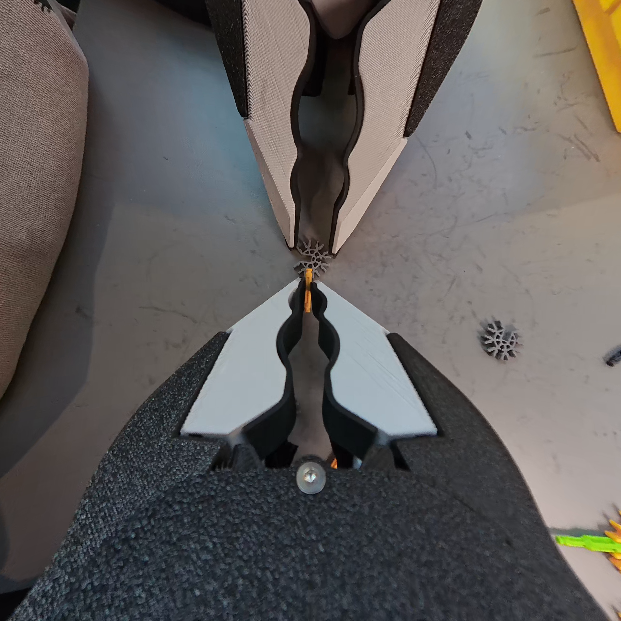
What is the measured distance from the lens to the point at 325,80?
0.545 ft

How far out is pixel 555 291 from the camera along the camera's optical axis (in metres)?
0.155

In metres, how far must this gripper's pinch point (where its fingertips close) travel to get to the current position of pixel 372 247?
0.045

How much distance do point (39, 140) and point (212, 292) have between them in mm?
108

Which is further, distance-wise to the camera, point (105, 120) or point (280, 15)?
point (105, 120)

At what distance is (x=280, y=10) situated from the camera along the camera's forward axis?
91mm

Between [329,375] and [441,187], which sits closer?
[329,375]

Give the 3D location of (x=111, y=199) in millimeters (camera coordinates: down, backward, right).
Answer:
(-69, -161, -123)

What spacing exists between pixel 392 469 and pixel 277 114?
132mm

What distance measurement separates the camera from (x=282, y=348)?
0.295 feet

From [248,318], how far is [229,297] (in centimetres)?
5.8

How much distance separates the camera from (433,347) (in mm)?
154

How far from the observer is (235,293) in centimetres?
15.7

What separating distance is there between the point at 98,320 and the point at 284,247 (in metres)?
0.120

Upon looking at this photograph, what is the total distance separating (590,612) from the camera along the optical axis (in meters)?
0.040

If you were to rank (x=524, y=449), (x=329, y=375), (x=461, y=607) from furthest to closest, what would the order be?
1. (x=524, y=449)
2. (x=329, y=375)
3. (x=461, y=607)

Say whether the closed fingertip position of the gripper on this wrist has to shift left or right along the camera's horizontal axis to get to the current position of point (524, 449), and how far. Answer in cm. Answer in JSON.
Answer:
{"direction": "right", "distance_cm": 12.2}

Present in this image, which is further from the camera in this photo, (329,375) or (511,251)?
(511,251)

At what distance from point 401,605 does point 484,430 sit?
0.139 ft

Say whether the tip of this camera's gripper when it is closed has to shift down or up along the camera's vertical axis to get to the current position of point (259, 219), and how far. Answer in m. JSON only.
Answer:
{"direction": "up", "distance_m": 0.042}

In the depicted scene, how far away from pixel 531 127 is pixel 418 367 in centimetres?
18.7

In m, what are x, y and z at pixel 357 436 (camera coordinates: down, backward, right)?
(0.033, -0.068, 0.012)

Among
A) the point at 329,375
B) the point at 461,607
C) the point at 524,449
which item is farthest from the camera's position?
the point at 524,449

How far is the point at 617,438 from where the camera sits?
0.487 feet

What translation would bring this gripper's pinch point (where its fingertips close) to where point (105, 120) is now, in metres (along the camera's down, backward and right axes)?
(-0.106, -0.012, -0.130)

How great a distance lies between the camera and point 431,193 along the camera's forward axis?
161mm

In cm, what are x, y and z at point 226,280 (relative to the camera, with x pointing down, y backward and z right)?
(-1.8, -15.7, -5.1)
